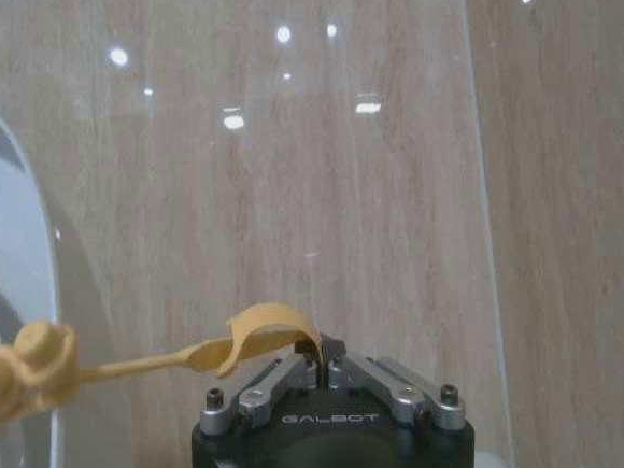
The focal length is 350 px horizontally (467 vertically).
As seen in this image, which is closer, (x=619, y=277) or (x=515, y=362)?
(x=619, y=277)

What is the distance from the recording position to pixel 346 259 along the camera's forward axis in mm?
351

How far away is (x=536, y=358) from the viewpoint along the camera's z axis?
33.2 cm

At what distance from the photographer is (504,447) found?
0.313 m

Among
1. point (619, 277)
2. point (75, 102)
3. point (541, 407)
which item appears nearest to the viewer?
point (619, 277)

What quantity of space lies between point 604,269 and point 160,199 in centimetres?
40.0

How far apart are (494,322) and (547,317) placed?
4.6 cm

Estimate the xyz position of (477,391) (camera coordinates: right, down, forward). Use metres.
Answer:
(0.153, 0.110, 0.323)

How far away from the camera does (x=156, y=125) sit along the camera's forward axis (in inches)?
15.31

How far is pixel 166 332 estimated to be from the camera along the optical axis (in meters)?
0.350

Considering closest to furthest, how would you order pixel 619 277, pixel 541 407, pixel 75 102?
pixel 619 277 → pixel 541 407 → pixel 75 102

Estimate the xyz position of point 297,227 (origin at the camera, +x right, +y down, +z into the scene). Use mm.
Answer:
(-15, -5, 360)

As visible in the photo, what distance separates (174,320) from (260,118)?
7.22 inches

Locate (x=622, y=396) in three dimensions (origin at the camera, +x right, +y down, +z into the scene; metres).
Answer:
(0.221, 0.087, 0.249)

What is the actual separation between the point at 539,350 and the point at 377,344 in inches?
6.04

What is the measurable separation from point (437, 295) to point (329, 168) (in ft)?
0.473

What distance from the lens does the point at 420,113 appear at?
0.373m

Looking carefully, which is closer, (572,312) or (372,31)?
(572,312)

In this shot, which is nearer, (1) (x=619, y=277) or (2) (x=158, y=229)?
(1) (x=619, y=277)

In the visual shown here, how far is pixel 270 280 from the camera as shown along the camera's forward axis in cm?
35.2

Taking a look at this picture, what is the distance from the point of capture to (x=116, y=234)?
14.57 inches

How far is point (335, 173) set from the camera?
1.205 ft

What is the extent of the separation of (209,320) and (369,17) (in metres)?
0.303
